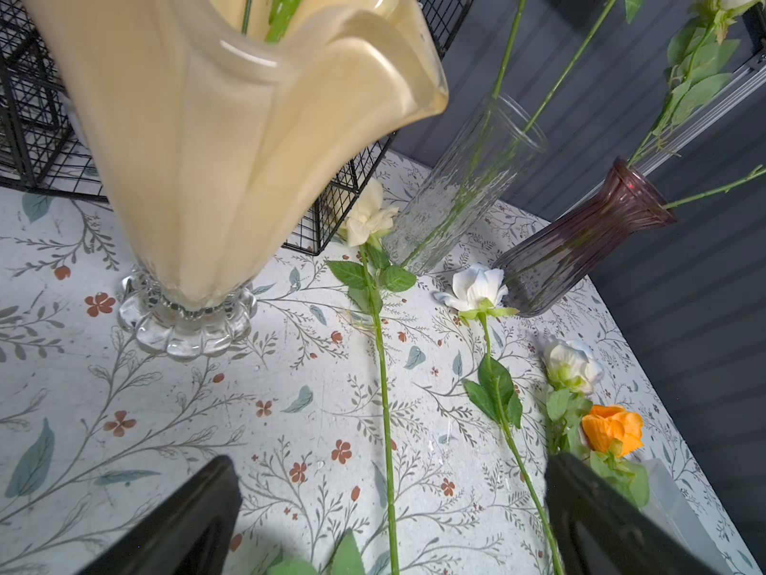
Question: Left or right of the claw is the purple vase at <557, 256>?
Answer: right

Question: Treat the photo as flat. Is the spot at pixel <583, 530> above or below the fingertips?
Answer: below

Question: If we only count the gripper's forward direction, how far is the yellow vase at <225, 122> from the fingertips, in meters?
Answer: 0.043 m

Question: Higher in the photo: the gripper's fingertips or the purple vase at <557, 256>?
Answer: the purple vase at <557, 256>

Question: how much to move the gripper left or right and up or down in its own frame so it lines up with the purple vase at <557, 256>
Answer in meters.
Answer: 0.229 m right; 0.075 m down

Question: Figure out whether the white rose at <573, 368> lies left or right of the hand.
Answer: right

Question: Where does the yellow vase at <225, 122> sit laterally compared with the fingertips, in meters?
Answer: 0.048 m left

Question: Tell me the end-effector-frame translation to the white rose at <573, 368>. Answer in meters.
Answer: 0.236 m right; 0.184 m down; 0.261 m forward

